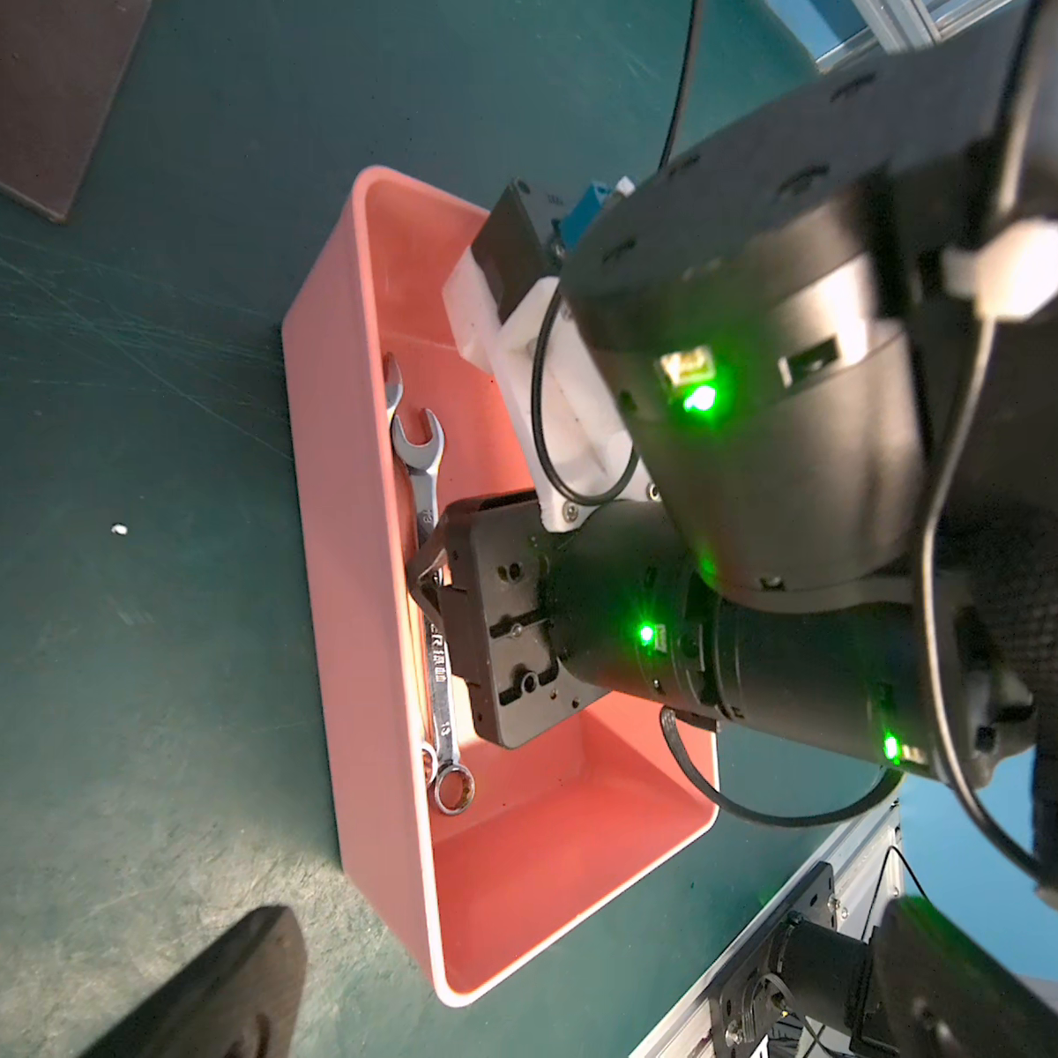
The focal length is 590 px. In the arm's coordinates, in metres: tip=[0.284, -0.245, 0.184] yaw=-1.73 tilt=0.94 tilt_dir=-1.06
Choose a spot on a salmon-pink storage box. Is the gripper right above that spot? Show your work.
Salmon-pink storage box: pixel (355, 696)
Going straight down, the gripper lands at: (249, 721)
Gap right in the picture ≈ 0.019 m
Gap up in the picture ≈ 0.010 m
Picture right, in the arm's axes = (cos(yaw), sin(yaw)) = (cos(-1.73), sin(-1.73)) = (-0.159, -0.987)
Picture up, in the arm's axes = (-sin(yaw), cos(yaw)) = (0.987, -0.159)
Move = gap right * picture right + gap up * picture up = 0.019 * (-0.159, -0.987) + 0.010 * (0.987, -0.159) = (0.007, -0.020) m
Goal = tip + move = (0.284, -0.245) + (0.007, -0.020) = (0.291, -0.265) m
Length of the move = sqrt(0.007^2 + (-0.020)^2) = 0.021 m
Lined up (within 0.02 m)? 0.021 >= 0.02, so no
